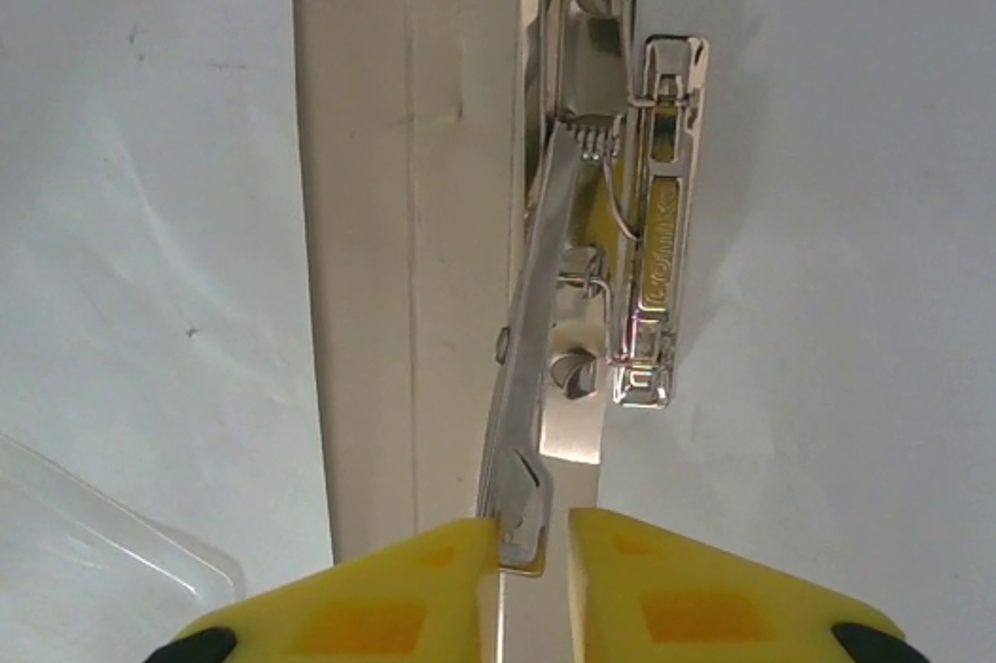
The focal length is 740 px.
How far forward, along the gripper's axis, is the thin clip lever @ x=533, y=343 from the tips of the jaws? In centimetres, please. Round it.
The thin clip lever @ x=533, y=343 is 3 centimetres ahead.
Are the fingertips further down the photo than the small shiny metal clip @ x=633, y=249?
Yes.
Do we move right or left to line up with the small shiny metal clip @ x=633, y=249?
From what I can see, right.
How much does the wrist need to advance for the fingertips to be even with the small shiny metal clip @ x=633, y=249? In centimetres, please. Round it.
Approx. 6 centimetres.
